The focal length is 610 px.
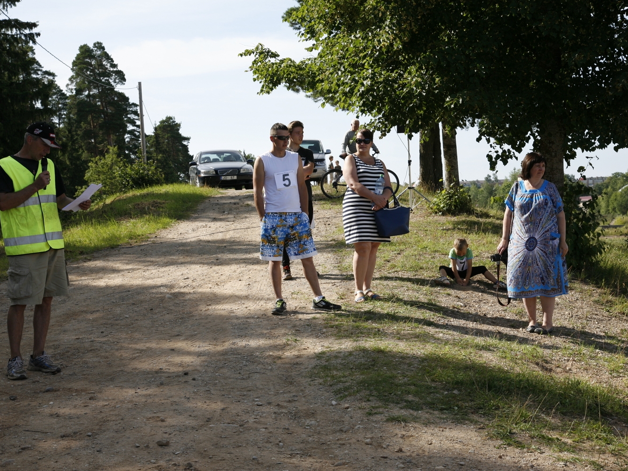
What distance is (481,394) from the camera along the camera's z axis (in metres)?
4.70

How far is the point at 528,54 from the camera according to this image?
32.9ft

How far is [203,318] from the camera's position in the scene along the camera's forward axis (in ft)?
23.5

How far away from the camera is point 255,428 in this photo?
161 inches

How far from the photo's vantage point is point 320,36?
47.9 feet

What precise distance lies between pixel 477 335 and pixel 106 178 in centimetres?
4420

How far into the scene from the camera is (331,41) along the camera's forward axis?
12.8 m

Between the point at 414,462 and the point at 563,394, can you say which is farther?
the point at 563,394

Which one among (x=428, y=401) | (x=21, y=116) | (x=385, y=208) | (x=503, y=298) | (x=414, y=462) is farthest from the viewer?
(x=21, y=116)

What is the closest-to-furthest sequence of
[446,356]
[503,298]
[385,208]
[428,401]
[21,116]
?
[428,401] < [446,356] < [385,208] < [503,298] < [21,116]

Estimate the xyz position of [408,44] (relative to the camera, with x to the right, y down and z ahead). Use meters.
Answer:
(1.57, -3.17, 10.19)

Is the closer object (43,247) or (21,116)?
(43,247)

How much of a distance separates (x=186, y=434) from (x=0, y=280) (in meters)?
7.60

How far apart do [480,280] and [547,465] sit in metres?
5.90

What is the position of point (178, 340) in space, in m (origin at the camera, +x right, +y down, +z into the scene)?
(-1.38, 1.08, 6.26)

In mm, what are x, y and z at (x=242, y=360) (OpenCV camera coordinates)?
(-641, 1126, 5525)

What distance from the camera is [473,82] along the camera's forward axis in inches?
364

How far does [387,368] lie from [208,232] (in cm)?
973

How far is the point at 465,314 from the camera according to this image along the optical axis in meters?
7.60

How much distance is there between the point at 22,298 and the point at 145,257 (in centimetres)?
690

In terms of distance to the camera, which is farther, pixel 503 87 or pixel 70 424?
pixel 503 87

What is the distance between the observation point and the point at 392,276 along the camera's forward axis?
930 centimetres

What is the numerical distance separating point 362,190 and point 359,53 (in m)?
5.03
